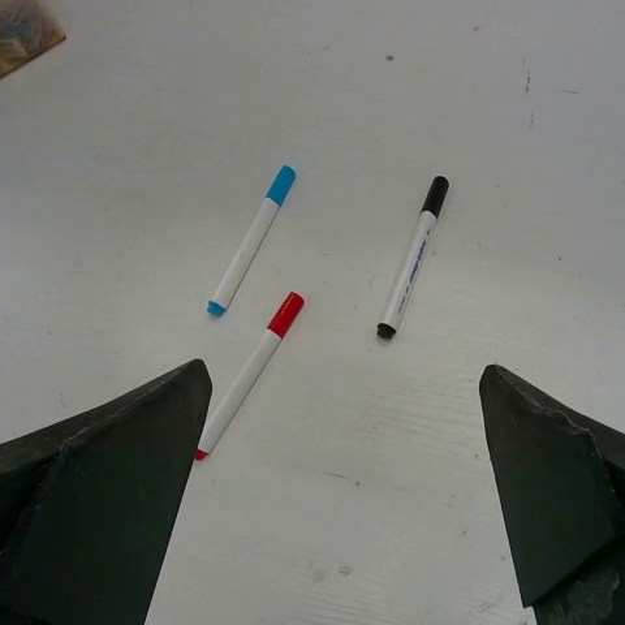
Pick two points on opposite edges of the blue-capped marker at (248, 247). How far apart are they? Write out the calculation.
True size ~ 12.3 cm
Opposite edges: (213, 314), (291, 168)
Apparent size = sqrt((291 - 213)**2 + (314 - 168)**2) = 166 px
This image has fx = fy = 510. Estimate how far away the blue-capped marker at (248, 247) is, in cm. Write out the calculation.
Depth = focal length * true size / apparent size = 510 * 12.3 / 166 = 37.8 cm
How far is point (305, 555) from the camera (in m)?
0.296
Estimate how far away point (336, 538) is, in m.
0.297
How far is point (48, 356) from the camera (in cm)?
36.0
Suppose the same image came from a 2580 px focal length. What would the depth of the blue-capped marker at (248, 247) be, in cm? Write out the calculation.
Depth = focal length * true size / apparent size = 2580 * 12.3 / 166 = 191.2 cm
